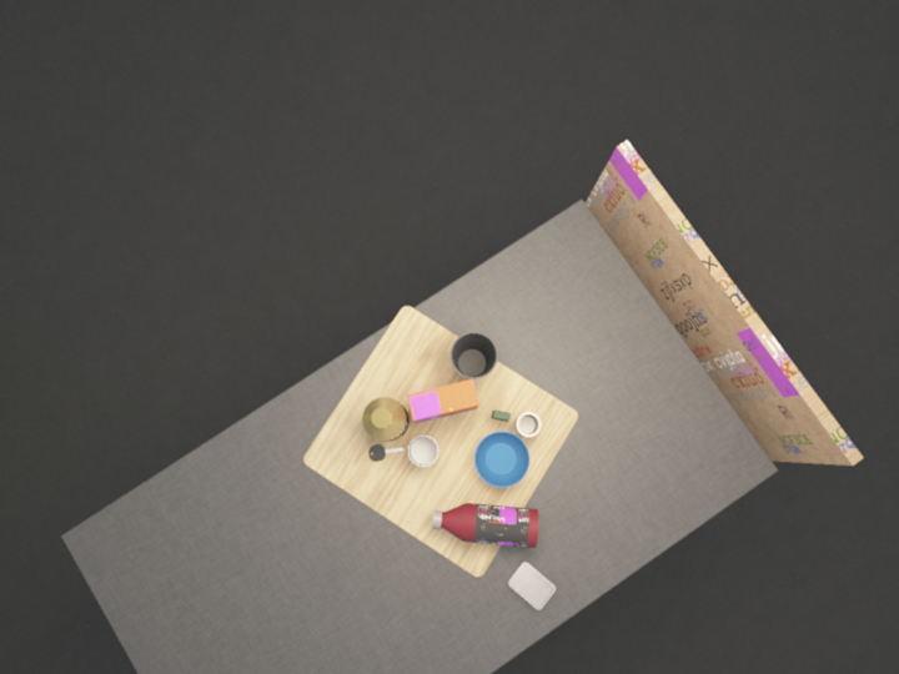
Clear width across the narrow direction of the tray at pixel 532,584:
42 mm
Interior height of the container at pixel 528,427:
44 mm
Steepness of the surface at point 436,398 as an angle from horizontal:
0°
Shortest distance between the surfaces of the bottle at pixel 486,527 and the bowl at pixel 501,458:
28 mm
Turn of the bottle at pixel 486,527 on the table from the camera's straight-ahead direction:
85°
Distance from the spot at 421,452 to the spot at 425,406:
150 mm
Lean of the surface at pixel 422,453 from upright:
90°
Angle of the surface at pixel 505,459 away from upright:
90°
